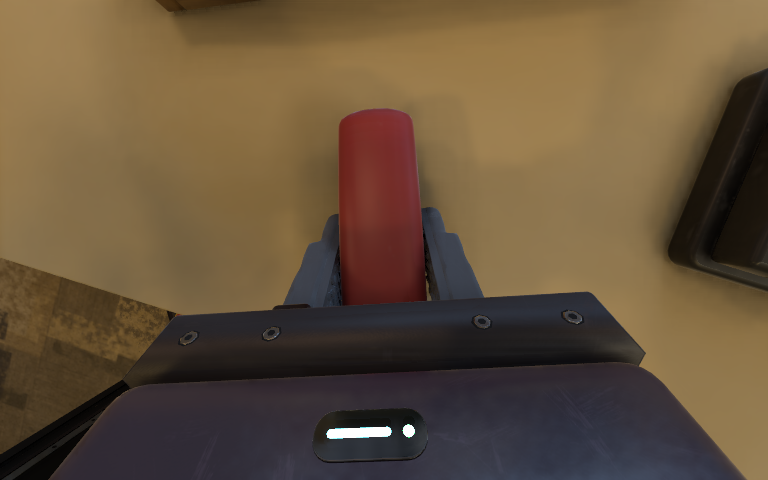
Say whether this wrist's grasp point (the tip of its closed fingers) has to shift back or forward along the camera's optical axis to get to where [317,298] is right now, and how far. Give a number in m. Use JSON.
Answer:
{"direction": "back", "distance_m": 0.062}

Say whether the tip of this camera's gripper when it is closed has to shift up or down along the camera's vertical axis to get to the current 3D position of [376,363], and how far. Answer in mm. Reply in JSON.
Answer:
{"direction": "down", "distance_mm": 33}

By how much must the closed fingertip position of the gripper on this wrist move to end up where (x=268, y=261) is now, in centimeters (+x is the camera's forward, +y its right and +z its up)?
(2.8, -7.5, -2.1)

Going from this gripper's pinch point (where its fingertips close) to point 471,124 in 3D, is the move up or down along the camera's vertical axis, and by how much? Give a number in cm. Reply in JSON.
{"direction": "up", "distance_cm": 6.2}

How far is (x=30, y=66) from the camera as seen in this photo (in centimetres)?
18.6

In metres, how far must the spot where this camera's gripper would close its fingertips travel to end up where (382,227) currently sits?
0.045

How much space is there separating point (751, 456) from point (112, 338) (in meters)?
1.779

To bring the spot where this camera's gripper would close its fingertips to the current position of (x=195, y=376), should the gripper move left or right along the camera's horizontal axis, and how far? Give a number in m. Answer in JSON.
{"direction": "left", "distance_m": 0.041}

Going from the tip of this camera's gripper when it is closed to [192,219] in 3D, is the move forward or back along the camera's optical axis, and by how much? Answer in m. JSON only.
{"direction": "forward", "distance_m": 0.028}

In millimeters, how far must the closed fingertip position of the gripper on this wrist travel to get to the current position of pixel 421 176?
44

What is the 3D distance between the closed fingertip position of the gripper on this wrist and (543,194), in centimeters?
10.1

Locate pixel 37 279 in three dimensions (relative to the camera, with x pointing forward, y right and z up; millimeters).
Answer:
(1248, -1461, -167)

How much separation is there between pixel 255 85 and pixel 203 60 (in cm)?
3.5

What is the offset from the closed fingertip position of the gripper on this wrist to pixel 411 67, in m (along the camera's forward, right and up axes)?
(0.013, 0.016, 0.096)

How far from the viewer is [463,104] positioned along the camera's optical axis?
17.8 centimetres

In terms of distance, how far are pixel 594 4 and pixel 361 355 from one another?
0.229m

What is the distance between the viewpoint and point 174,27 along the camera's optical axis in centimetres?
18.0

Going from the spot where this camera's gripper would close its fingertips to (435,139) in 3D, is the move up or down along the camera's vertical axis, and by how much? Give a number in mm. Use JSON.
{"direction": "up", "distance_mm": 54}

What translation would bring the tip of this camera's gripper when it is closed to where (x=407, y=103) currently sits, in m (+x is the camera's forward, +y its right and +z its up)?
(0.015, 0.014, 0.075)

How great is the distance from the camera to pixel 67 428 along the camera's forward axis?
500 millimetres
